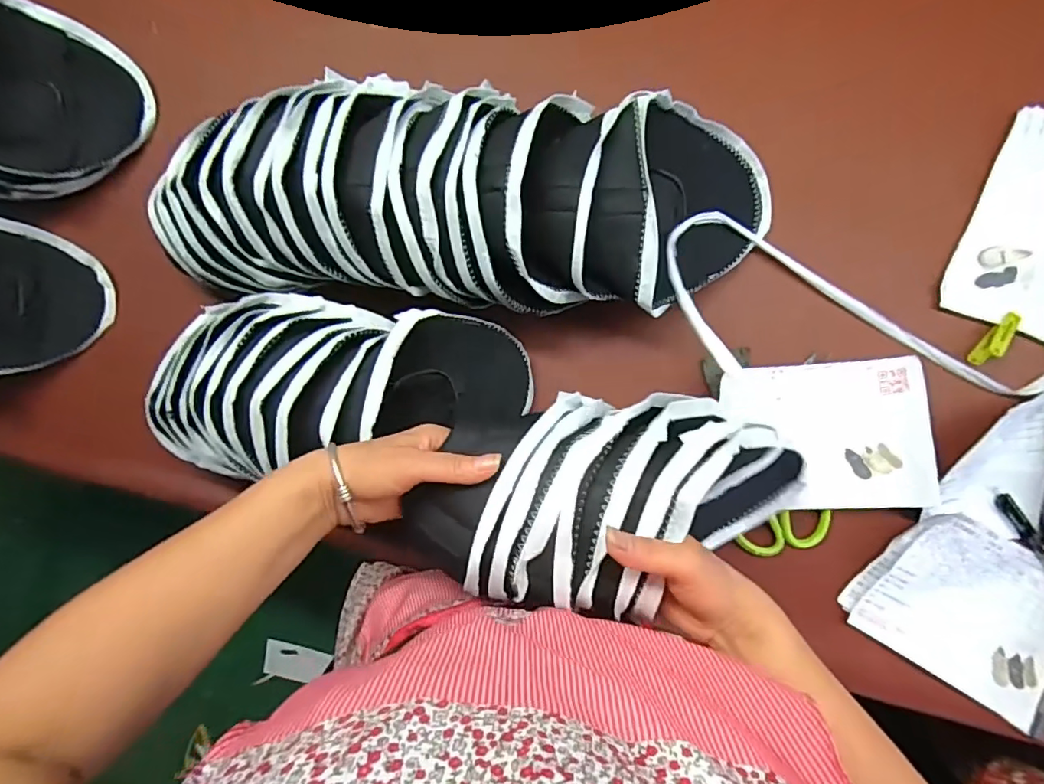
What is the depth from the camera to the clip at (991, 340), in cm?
53.3
